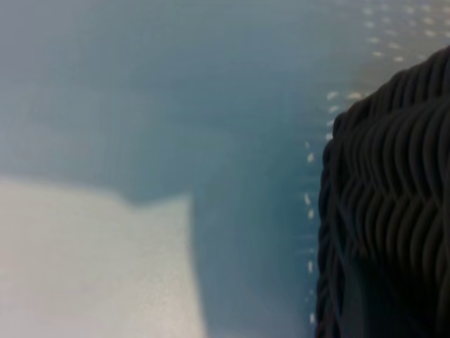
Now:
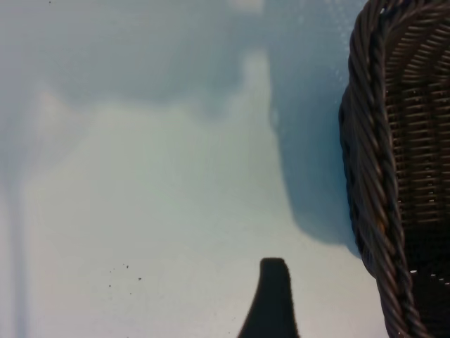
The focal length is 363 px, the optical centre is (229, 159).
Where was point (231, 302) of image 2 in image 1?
out of view
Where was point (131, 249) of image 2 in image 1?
out of view
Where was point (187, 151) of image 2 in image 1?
[74, 194]
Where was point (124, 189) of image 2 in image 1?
out of view
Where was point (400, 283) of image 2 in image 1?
out of view
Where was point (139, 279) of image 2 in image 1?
out of view
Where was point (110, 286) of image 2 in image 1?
out of view
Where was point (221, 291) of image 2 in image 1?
out of view
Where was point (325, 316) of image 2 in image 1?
out of view
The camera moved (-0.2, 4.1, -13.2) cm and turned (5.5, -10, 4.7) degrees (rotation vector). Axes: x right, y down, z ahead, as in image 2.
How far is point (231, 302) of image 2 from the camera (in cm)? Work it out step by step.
Same point in image 1: out of view, so can't triangulate
Depth by eye ~ 29.6 cm
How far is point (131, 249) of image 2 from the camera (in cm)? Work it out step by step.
Same point in image 1: out of view, so can't triangulate
Depth by eye ~ 28.5 cm
